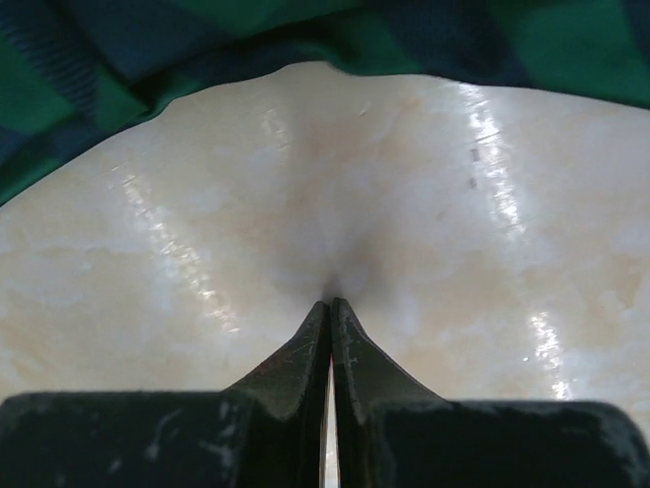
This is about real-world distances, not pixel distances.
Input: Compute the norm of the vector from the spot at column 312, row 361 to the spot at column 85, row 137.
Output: about 0.088 m
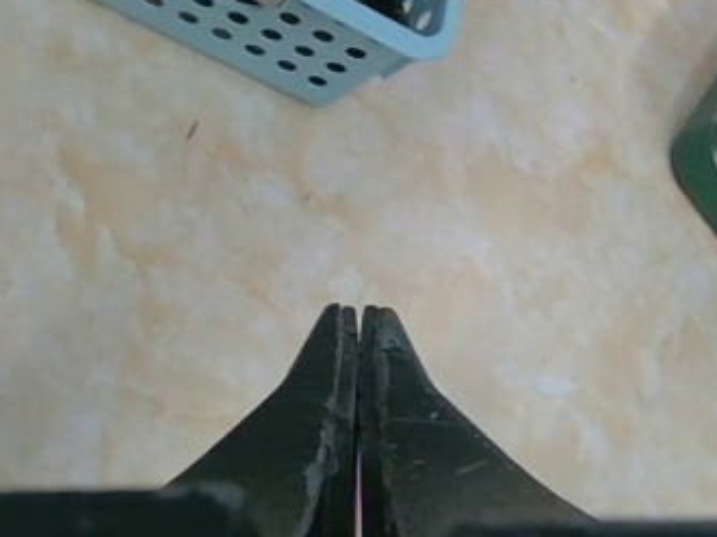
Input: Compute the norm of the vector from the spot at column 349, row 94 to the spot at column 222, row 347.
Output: about 0.134 m
